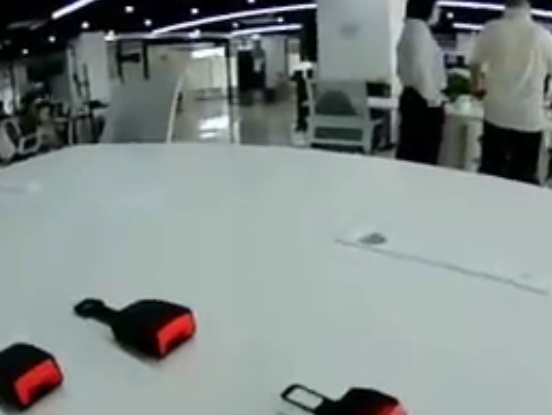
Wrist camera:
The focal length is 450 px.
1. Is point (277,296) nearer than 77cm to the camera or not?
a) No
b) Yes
b
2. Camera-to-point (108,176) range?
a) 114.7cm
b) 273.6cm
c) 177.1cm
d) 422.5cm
a
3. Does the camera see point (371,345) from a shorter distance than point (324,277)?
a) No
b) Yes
b
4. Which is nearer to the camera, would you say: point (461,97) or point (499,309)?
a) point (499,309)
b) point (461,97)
a
